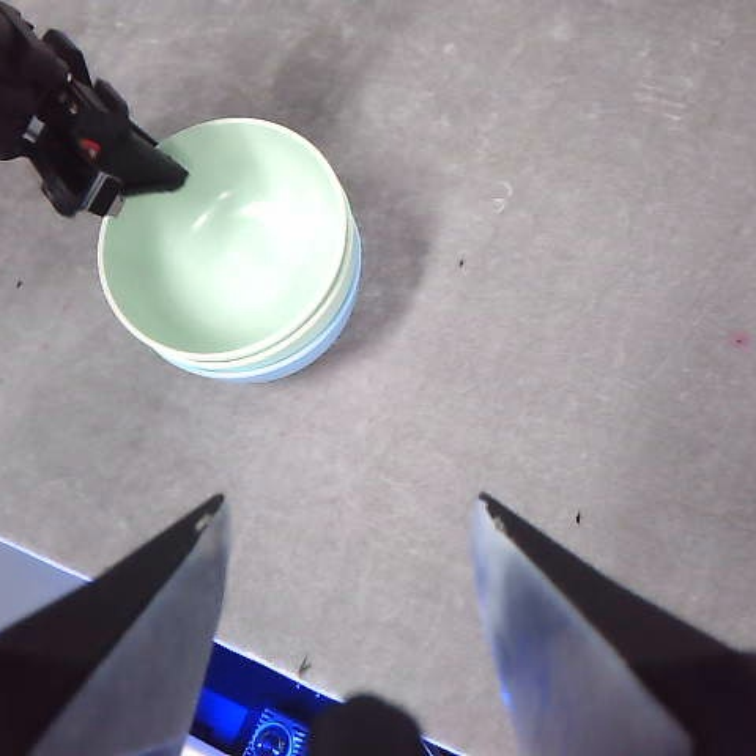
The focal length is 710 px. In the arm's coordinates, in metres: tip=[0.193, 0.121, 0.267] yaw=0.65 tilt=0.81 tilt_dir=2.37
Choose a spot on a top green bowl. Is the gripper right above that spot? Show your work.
Top green bowl: pixel (216, 268)
Going straight down, the gripper lands at: (424, 630)
Gap right in the image: about -0.117 m
Gap up in the image: about 0.206 m
Image right, in the arm's axes = (cos(yaw), sin(yaw)) = (cos(0.65), sin(0.65)) = (0.796, 0.605)
Image up, in the arm's axes = (-sin(yaw), cos(yaw)) = (-0.605, 0.796)
Move = gap right * image right + gap up * image up = -0.117 * (0.796, 0.605) + 0.206 * (-0.605, 0.796) = (-0.218, 0.093) m
Target = tip + move = (0.193, 0.121) + (-0.218, 0.093) = (-0.025, 0.214) m
Length of the move = sqrt((-0.218)^2 + 0.093^2) = 0.237 m
Lined up (within 0.02 m)? 0.237 >= 0.02, so no
